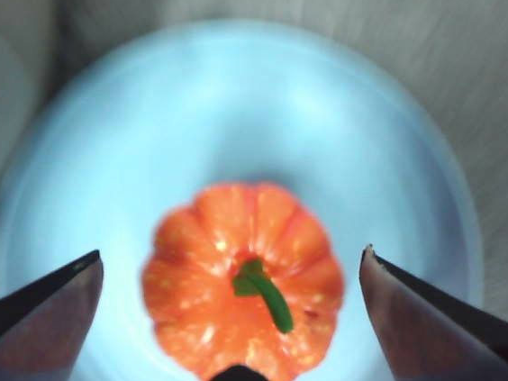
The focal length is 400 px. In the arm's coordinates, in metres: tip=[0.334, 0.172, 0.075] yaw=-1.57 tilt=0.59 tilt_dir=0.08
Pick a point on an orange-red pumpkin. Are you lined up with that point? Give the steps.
Orange-red pumpkin: at (243, 296)
Going straight down, the gripper lands at: (232, 261)
Offset right in the picture ~ 0.003 m
Offset up in the picture ~ -0.011 m
Picture right, in the arm's axes = (cos(yaw), sin(yaw)) = (cos(-1.57), sin(-1.57)) = (0.001, -1.000)
Picture up, in the arm's axes = (-sin(yaw), cos(yaw)) = (1.000, 0.001)
Move = offset right * picture right + offset up * picture up = 0.003 * (0.001, -1.000) + (-0.011) * (1.000, 0.001) = (-0.011, -0.003) m
New position = tip + move = (0.334, 0.172) + (-0.011, -0.003) = (0.323, 0.169) m
Length of the move = sqrt((-0.011)**2 + (-0.003)**2) = 0.011 m
Lined up (within 0.02 m)? 0.011 < 0.02, so yes
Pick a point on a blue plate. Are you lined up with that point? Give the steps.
Blue plate: at (234, 103)
Going straight down, the gripper lands at: (232, 261)
Offset right in the picture ~ -0.002 m
Offset up in the picture ~ 0.079 m
Picture right, in the arm's axes = (cos(yaw), sin(yaw)) = (cos(-1.57), sin(-1.57)) = (0.001, -1.000)
Picture up, in the arm's axes = (-sin(yaw), cos(yaw)) = (1.000, 0.001)
Move = offset right * picture right + offset up * picture up = -0.002 * (0.001, -1.000) + 0.079 * (1.000, 0.001) = (0.079, 0.002) m
New position = tip + move = (0.334, 0.172) + (0.079, 0.002) = (0.413, 0.174) m
Length of the move = sqrt(0.079**2 + 0.002**2) = 0.079 m
Lined up (within 0.02 m)? 0.079 >= 0.02, so no
